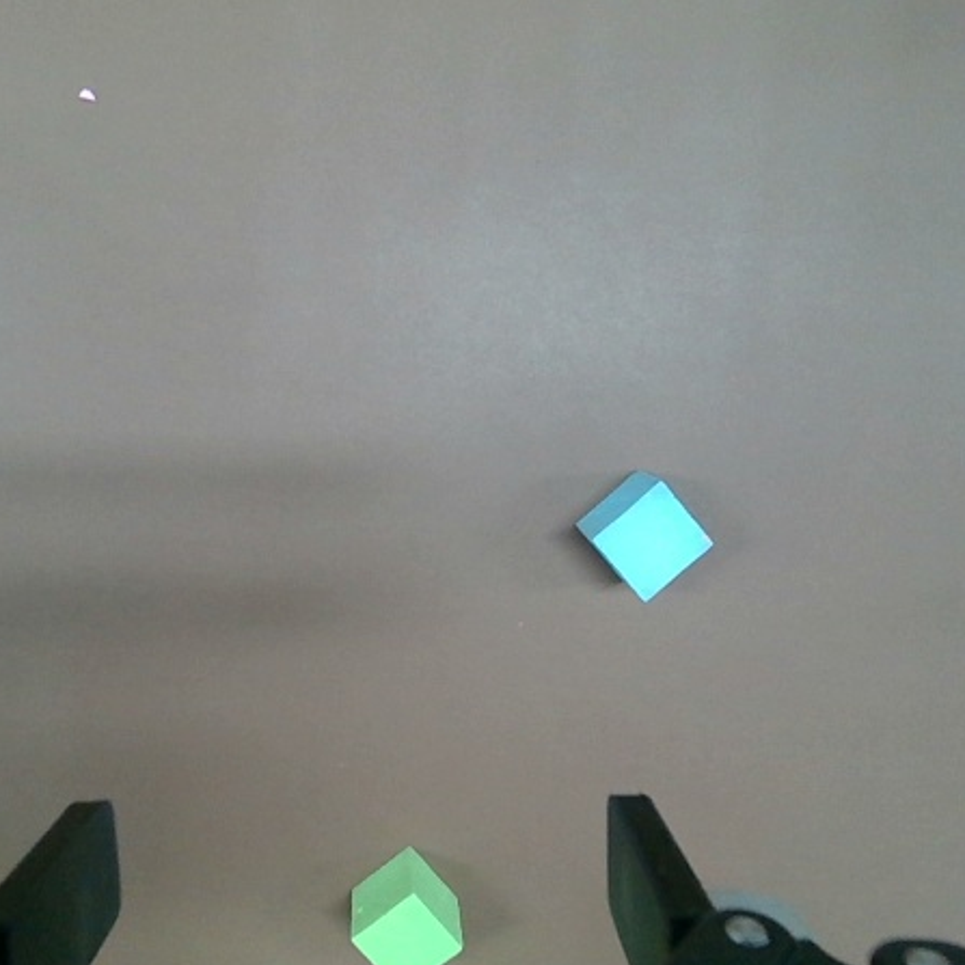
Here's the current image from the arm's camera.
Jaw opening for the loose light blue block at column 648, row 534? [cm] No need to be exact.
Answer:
6 cm
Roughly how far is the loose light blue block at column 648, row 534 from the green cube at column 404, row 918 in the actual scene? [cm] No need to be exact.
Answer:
33 cm
